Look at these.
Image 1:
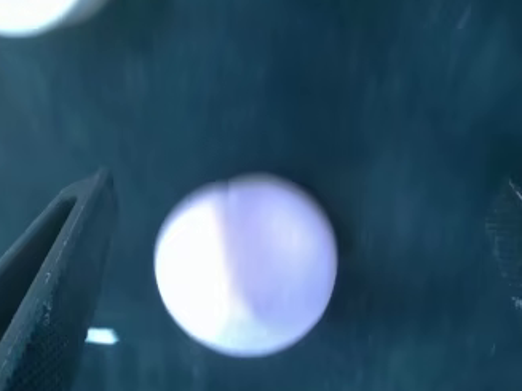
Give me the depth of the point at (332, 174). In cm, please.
20.9 centimetres
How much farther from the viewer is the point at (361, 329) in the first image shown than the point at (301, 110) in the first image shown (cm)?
4.0 centimetres
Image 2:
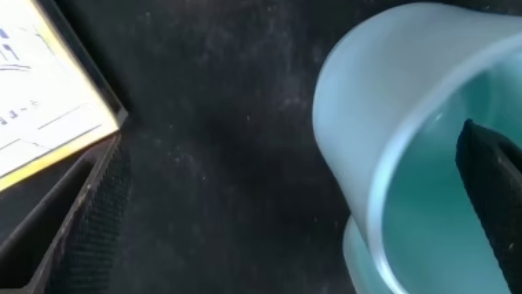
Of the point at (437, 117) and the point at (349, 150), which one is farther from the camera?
The point at (437, 117)
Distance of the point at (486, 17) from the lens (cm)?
11.4 centimetres
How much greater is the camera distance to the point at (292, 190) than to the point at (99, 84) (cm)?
3.6 centimetres
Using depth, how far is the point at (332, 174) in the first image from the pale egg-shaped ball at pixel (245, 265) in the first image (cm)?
5.8 centimetres
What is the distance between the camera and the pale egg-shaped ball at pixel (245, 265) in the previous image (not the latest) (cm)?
17.4 centimetres
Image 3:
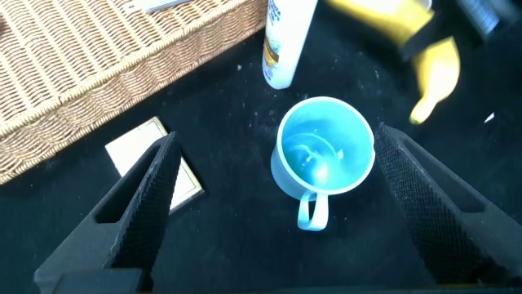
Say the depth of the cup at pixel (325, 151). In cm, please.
27.6 centimetres
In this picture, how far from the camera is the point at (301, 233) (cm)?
27.1 centimetres
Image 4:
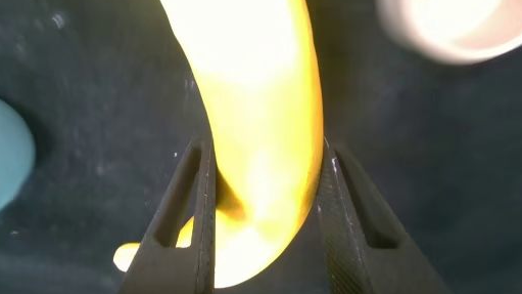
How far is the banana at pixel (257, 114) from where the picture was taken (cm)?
9.5 centimetres
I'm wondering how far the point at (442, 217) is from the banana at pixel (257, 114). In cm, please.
16.9 centimetres
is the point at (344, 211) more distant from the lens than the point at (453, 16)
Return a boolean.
False
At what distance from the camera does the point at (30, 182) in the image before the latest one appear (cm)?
27.7 centimetres
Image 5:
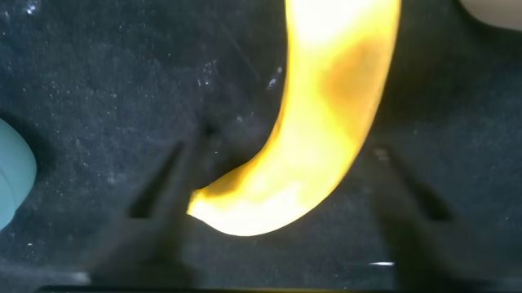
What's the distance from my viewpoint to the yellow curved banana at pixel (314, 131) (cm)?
8.3 centimetres
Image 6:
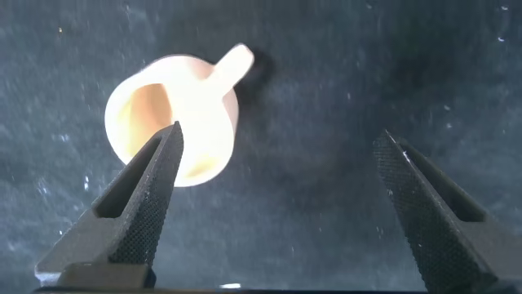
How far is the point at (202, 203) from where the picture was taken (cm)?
18.5 centimetres
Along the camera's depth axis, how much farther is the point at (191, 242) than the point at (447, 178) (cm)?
11.4 centimetres
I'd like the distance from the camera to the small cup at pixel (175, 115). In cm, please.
14.6 centimetres
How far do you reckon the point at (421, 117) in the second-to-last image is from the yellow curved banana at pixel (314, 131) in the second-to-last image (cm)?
6.7 centimetres
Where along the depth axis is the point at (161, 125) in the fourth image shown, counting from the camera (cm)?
18.1 centimetres
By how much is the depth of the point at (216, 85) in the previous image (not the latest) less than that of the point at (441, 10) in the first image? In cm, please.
6.8 centimetres
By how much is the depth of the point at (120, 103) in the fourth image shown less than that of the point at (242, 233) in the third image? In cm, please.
9.5 centimetres
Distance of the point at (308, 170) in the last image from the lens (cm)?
17.1 centimetres
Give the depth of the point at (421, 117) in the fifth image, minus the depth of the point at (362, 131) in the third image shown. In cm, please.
-9.5 centimetres
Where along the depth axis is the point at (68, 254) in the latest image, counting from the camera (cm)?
6.7 centimetres
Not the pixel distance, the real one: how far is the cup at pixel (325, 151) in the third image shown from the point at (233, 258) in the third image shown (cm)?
14.3 centimetres
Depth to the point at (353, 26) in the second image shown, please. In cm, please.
17.7 centimetres
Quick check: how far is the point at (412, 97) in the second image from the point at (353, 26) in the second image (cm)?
8.9 centimetres
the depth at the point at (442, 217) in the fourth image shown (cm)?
20.9 centimetres
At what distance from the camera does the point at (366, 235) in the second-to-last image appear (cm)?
15.8 centimetres
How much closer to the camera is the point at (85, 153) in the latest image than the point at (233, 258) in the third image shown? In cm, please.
10.2 centimetres
